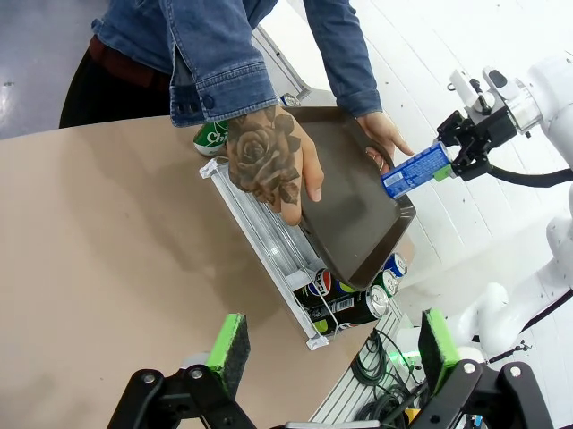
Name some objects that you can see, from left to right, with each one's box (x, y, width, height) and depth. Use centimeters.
- green soda can: [193, 121, 35, 35], 54.1 cm
- white wire rack: [200, 158, 136, 192], 60.2 cm
- black soda can: [294, 269, 61, 40], 51.4 cm
- black soda can: [309, 285, 80, 50], 48.3 cm
- white wire rack: [310, 299, 113, 126], 75.8 cm

